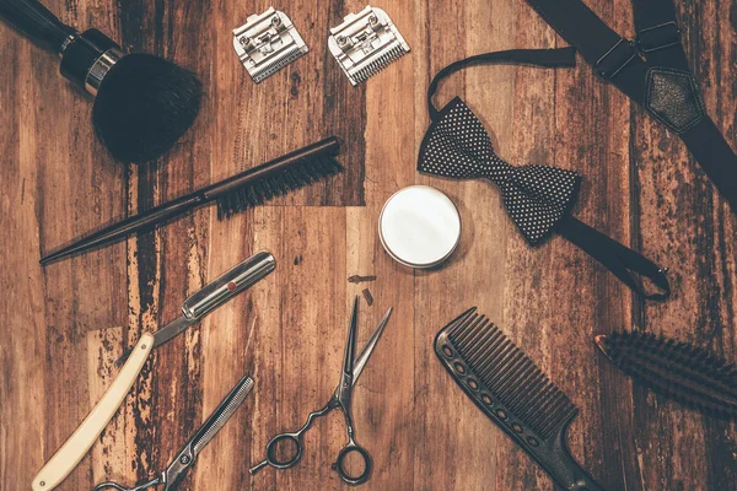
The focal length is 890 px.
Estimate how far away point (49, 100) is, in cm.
67.7
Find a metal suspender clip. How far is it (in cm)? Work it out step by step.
Location: (659, 37)
Endpoints: (638, 44), (679, 30)
Apparent size = √((679 - 638)² + (44 - 30)²) = 43 px
Real size ≈ 3.3 cm
Distance = focal length × real size / apparent size = 890 × 3.3 / 43 = 68.3 cm
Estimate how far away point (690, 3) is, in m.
0.676
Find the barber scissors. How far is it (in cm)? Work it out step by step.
Location: (333, 403)
Endpoints: (291, 467), (389, 307)
Apparent size = √((389 - 291)² + (467 - 307)²) = 188 px
Real size ≈ 14.0 cm
Distance = focal length × real size / apparent size = 890 × 14.0 / 188 = 66.3 cm
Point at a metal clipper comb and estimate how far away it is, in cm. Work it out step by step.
Location: (366, 43)
Endpoints: (338, 61), (394, 26)
Apparent size = √((394 - 338)² + (61 - 26)²) = 66 px
Real size ≈ 5.0 cm
Distance = focal length × real size / apparent size = 890 × 5.0 / 66 = 67.4 cm
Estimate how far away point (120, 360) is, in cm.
67.4
